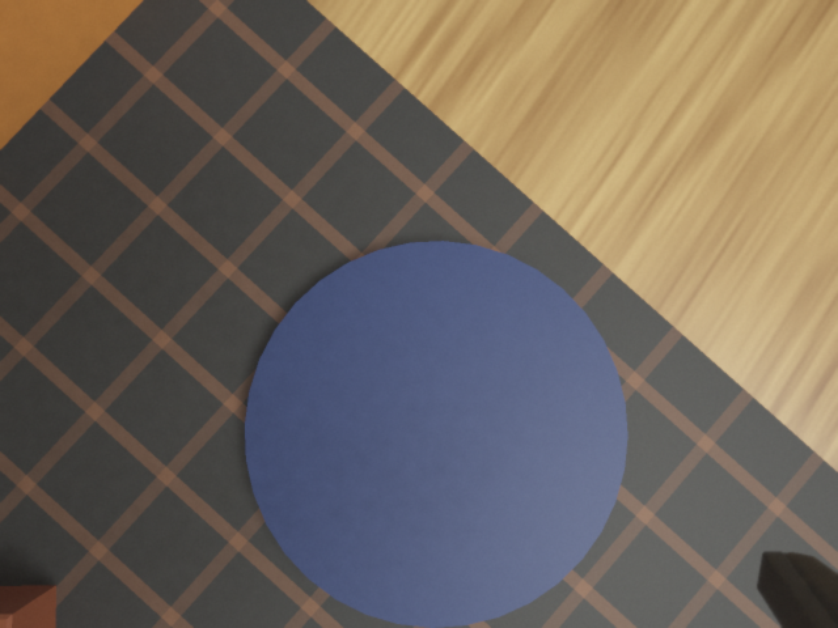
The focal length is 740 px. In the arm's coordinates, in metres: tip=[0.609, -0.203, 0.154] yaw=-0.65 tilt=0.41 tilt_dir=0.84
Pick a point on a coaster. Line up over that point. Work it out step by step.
Coaster: at (436, 435)
Going straight down, the gripper lands at: (365, 466)
Gap right in the picture ≈ 0.017 m
Gap up in the picture ≈ 0.007 m
Picture right, in the arm's axes = (cos(yaw), sin(yaw)) = (cos(-0.65), sin(-0.65)) = (0.796, -0.605)
Picture up, in the arm's axes = (-sin(yaw), cos(yaw)) = (0.605, 0.796)
Move = gap right × picture right + gap up × picture up = 0.017 × (0.796, -0.605) + 0.007 × (0.605, 0.796) = (0.018, -0.005) m
Target = tip + move = (0.609, -0.203) + (0.018, -0.005) = (0.627, -0.208) m
Length of the move = √(0.018² + (-0.005)²) = 0.019 m
Lined up to begin with (within 0.02 m)? 0.019 < 0.02, so yes
